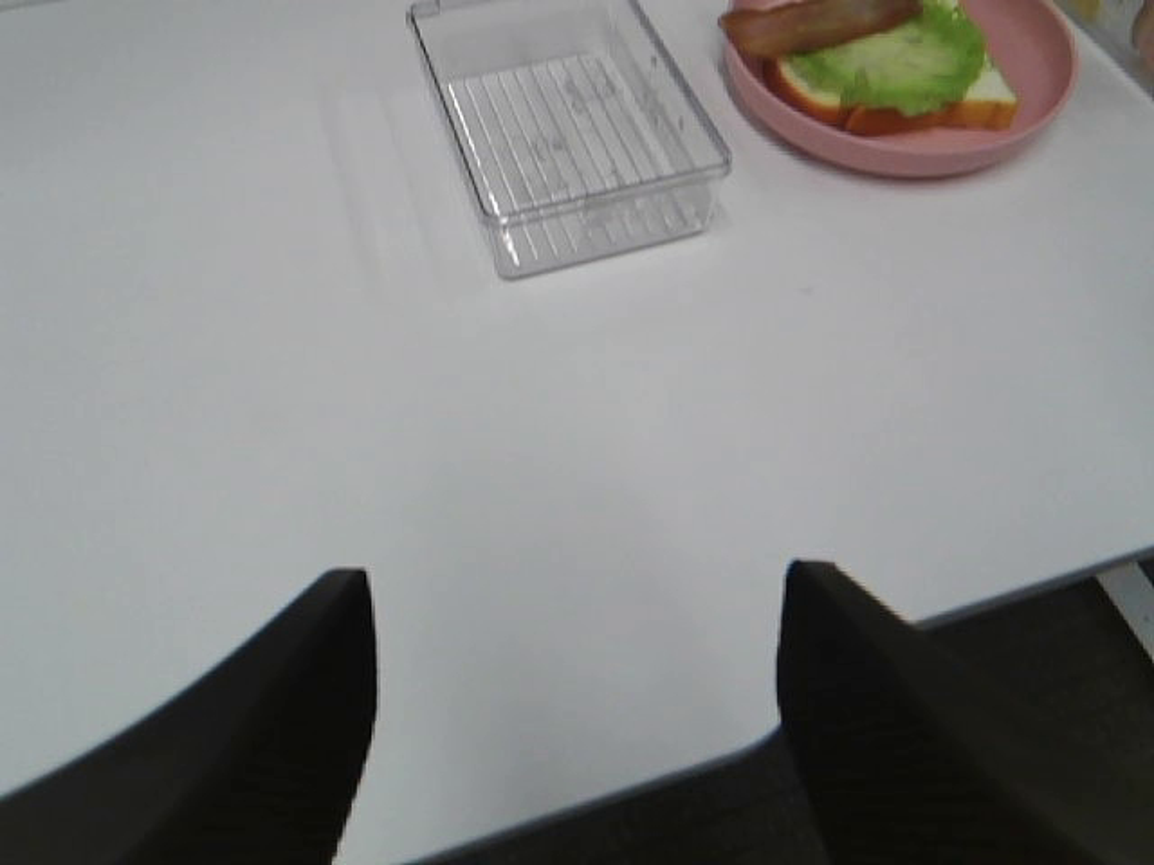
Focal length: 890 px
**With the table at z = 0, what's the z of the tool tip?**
0.237 metres

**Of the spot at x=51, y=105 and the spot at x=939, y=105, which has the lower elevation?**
the spot at x=51, y=105

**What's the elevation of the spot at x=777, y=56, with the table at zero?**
0.031 metres

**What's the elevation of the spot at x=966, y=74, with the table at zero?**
0.030 metres

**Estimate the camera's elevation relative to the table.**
0.355 metres

